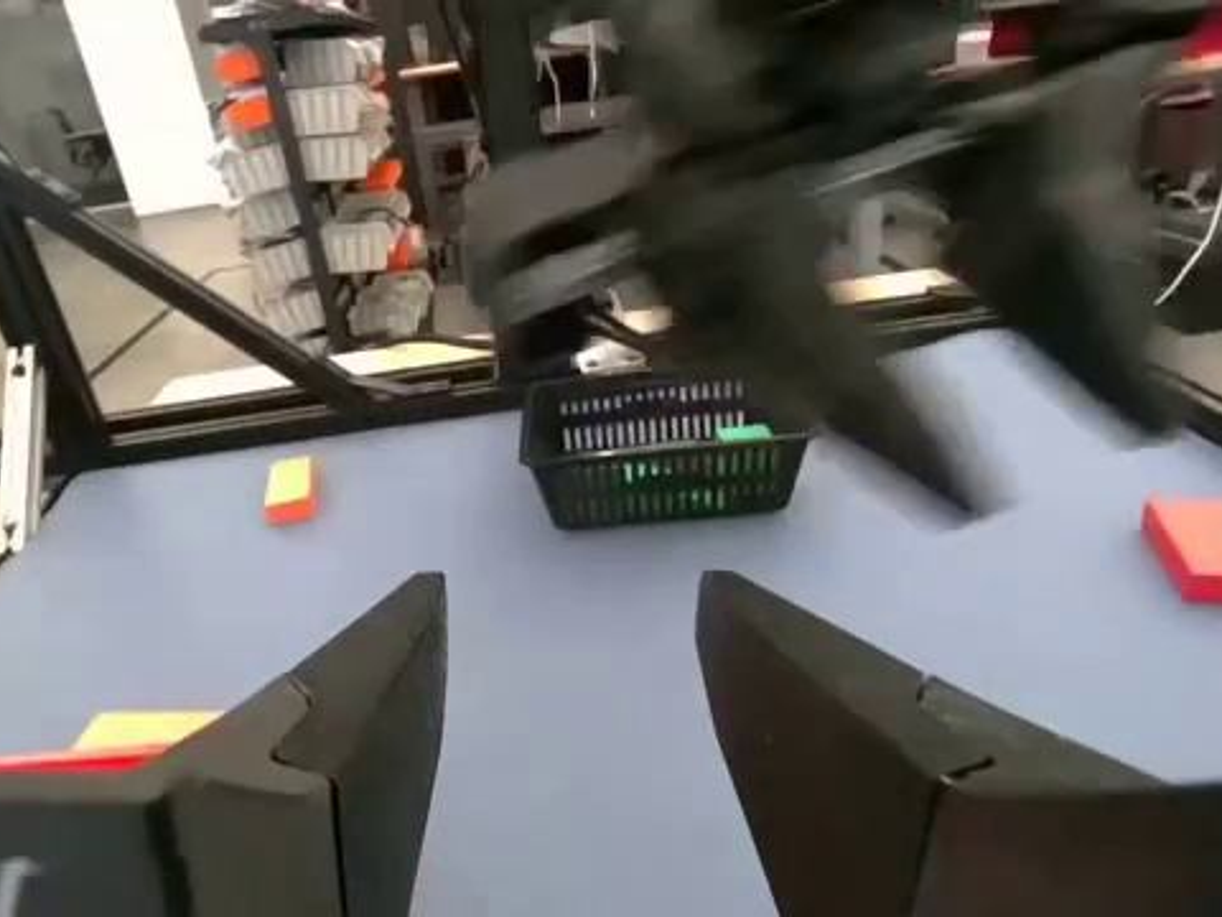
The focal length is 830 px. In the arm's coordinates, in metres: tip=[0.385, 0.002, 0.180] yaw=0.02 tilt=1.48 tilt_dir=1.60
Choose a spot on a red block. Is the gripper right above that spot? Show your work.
Red block: at (1220, 564)
Where the gripper would land: below the picture
Error right in the picture ≈ 0.263 m
Error up in the picture ≈ 0.190 m
Picture right, in the arm's axes = (cos(yaw), sin(yaw)) = (cos(0.02), sin(0.02)) = (1.000, 0.020)
Picture up, in the arm's axes = (-sin(yaw), cos(yaw)) = (-0.020, 1.000)
Move = error right × picture right + error up × picture up = 0.263 × (1.000, 0.020) + 0.190 × (-0.020, 1.000) = (0.259, 0.195) m
Goal = tip + move = (0.385, 0.002) + (0.259, 0.195) = (0.644, 0.197) m
Length of the move = √(0.259² + 0.195²) = 0.324 m
Lined up (within 0.02 m)? 0.324 ≥ 0.02, so no
